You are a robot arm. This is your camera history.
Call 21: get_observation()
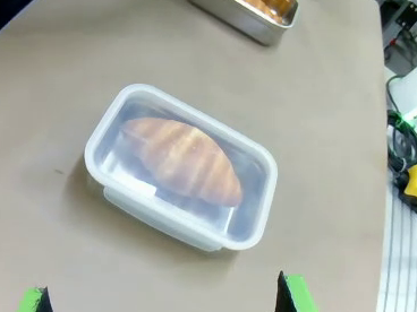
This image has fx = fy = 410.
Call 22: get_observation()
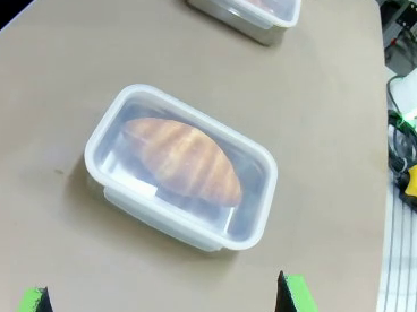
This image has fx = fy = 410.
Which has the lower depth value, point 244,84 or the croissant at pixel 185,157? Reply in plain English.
The croissant at pixel 185,157, it seems.
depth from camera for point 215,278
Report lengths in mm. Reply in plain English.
That's 419 mm.
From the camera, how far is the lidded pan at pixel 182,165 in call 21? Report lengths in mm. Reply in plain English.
I'd say 420 mm.
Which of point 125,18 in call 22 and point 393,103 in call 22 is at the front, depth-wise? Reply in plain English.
Point 125,18 in call 22, it seems.
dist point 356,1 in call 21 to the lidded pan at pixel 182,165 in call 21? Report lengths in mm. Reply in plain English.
Roughly 772 mm in a straight line.
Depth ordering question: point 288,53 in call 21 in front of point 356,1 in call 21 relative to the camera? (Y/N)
Y
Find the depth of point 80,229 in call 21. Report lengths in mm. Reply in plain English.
It's roughly 384 mm from the lens.
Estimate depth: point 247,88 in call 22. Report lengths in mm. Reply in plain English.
Roughly 592 mm.
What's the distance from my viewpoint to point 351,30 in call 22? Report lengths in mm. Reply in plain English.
That's 842 mm.
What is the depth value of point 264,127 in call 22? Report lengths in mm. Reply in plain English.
565 mm from the camera.
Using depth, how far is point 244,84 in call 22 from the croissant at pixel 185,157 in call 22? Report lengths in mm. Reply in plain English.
About 217 mm.
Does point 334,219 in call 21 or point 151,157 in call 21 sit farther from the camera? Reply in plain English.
Point 334,219 in call 21 sits farther back.
